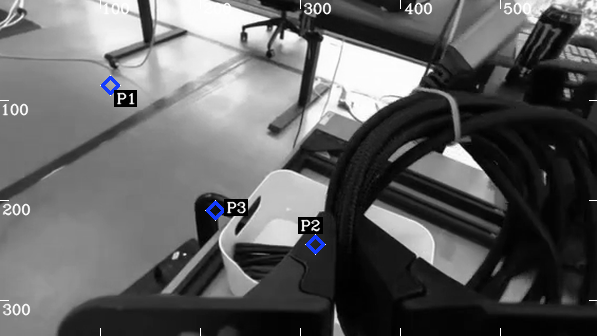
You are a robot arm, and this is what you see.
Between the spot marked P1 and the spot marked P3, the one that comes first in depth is the spot marked P3.
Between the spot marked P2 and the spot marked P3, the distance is 0.4 m.
